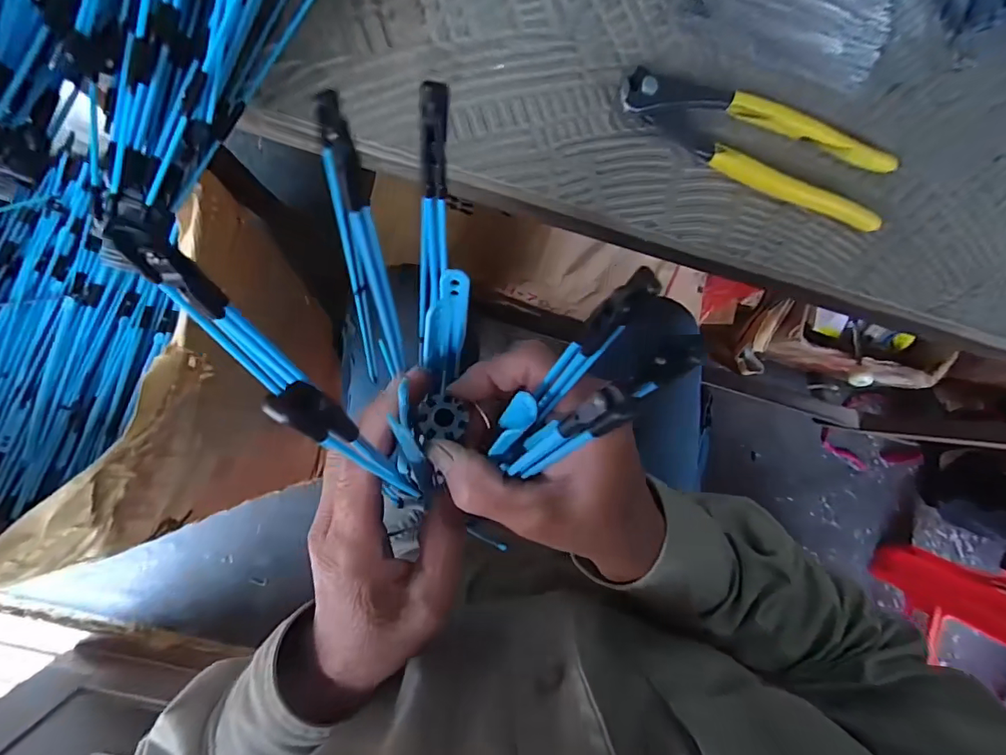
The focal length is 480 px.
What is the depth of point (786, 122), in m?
0.263
